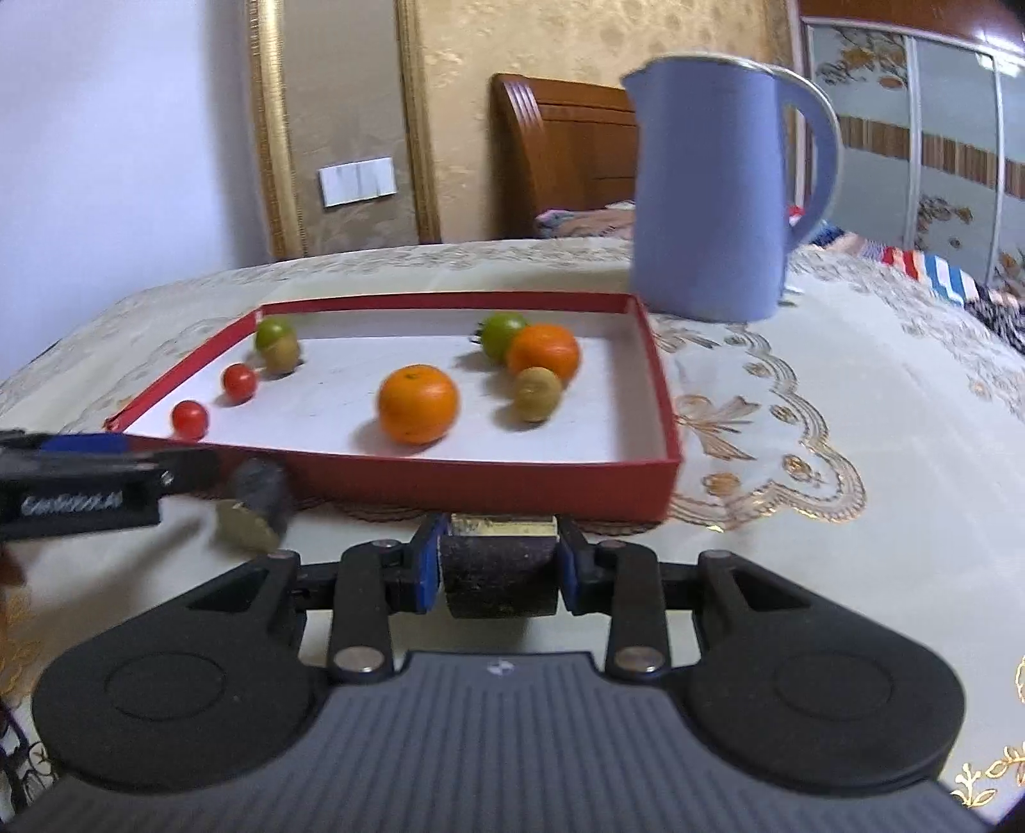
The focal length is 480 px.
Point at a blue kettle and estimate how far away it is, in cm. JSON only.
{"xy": [713, 235], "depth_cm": 34.3}
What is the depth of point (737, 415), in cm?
24.9
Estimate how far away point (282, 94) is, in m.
0.75
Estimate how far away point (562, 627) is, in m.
0.15
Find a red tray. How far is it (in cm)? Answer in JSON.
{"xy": [492, 470], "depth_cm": 18.0}
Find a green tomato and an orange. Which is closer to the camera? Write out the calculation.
Green tomato: at (500, 328), depth ≈ 30.0 cm
Orange: at (418, 400), depth ≈ 22.9 cm
Compare the depths: 22.9 < 30.0
Closer to the camera: orange
